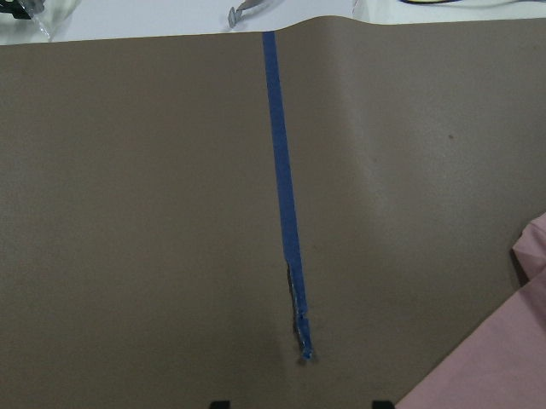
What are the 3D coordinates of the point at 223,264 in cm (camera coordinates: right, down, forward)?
(-3.0, 3.5, 24.0)

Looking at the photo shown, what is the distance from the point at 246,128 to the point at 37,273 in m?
0.163

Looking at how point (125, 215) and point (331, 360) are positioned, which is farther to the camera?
point (125, 215)

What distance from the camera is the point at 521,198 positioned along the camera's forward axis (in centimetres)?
26.0

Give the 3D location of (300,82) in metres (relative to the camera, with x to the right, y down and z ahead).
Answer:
(0.021, -0.095, 0.304)

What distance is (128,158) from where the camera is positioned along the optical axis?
27.4 cm

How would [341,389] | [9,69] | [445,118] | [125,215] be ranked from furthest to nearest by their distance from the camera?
[9,69] → [445,118] → [125,215] → [341,389]

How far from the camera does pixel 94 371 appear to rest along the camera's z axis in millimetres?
212

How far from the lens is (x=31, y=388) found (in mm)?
209

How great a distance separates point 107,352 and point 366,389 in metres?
0.141

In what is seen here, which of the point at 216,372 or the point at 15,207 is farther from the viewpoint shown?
the point at 15,207

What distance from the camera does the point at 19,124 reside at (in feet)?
0.940

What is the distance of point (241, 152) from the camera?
0.276 metres

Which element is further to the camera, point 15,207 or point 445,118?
point 445,118

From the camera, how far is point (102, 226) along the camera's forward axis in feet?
0.825

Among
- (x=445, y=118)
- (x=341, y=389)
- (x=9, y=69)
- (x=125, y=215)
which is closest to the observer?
(x=341, y=389)

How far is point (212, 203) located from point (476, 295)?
170 millimetres

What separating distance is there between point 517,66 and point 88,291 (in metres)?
0.352

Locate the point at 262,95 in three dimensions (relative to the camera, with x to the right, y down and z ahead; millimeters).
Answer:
(-8, -84, 298)

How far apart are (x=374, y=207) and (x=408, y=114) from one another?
8.3 cm

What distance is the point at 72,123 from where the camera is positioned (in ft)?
0.942

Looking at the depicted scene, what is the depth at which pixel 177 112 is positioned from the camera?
0.292 meters

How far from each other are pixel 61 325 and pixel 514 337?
254mm
